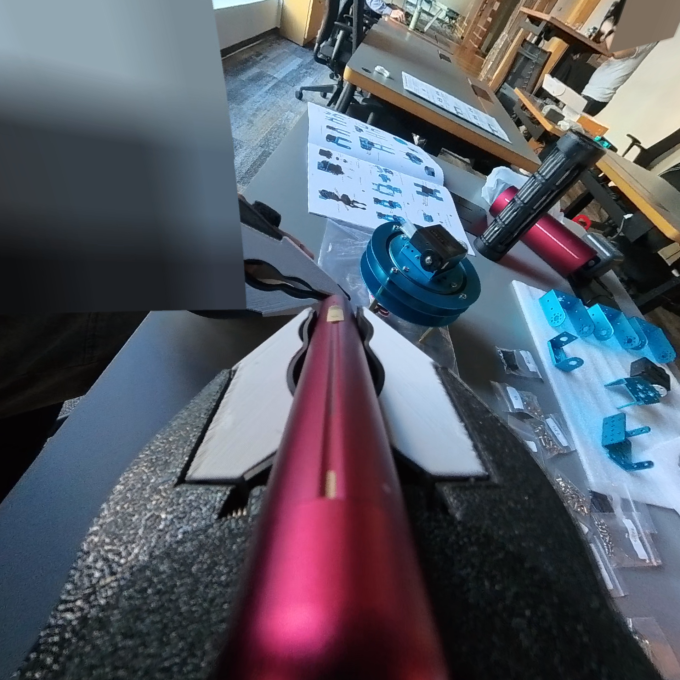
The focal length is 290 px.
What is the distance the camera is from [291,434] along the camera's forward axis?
0.061 metres

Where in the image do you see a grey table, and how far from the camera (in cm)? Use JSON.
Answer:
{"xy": [489, 283], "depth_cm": 44.5}

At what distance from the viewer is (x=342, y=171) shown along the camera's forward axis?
484 millimetres

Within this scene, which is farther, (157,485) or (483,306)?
(483,306)

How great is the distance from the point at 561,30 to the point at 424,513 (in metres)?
4.554

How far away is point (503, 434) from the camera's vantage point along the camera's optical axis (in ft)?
0.237

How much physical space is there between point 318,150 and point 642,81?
24.287 ft

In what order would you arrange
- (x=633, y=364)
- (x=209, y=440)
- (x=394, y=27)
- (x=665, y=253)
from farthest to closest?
(x=665, y=253) > (x=394, y=27) > (x=633, y=364) > (x=209, y=440)

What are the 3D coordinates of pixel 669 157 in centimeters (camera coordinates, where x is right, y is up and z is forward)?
(453.0, 250.7, 391.7)

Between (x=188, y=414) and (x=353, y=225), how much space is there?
0.383 m

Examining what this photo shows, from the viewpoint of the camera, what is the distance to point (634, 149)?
4267 mm

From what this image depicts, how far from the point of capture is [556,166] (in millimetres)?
381

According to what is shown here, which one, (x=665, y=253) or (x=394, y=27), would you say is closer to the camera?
(x=394, y=27)

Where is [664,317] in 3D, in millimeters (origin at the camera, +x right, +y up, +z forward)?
(2958, 205, 2603)

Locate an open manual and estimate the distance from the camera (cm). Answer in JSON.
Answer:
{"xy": [371, 176], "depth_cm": 50.7}

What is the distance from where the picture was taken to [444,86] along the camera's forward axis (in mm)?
1229

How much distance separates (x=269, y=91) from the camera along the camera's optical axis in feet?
8.357

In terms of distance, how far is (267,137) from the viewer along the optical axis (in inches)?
81.16

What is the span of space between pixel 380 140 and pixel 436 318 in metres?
0.520
